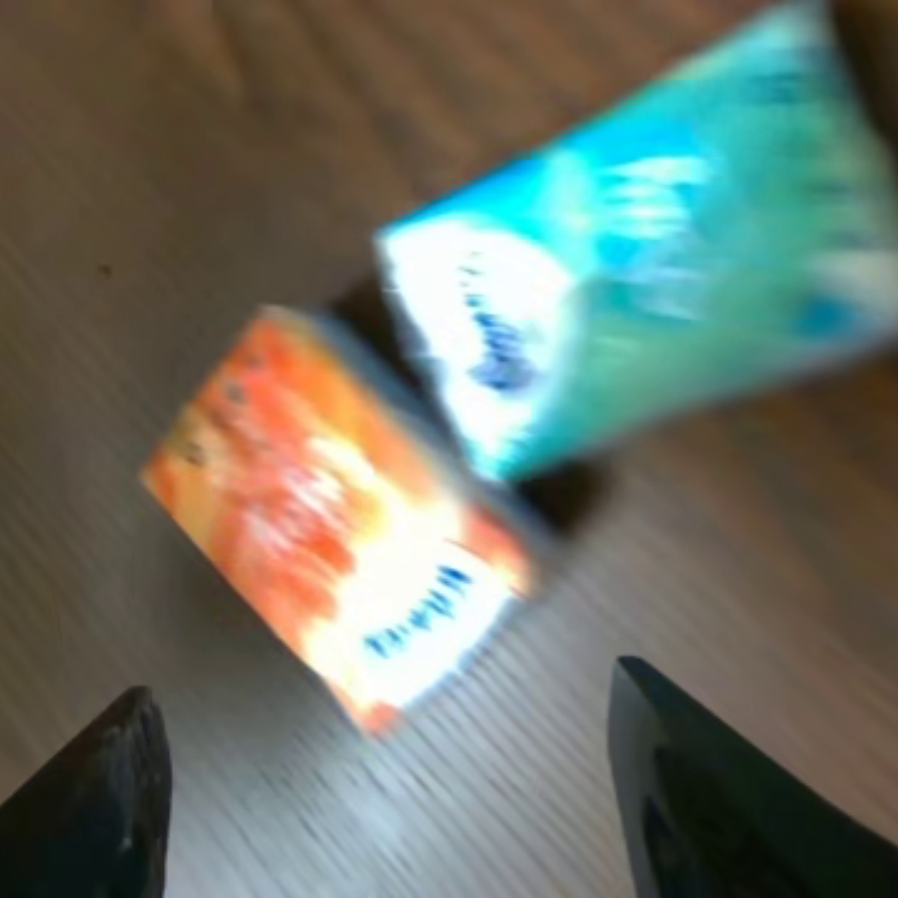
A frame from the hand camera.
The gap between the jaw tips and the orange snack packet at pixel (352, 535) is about 58 mm.
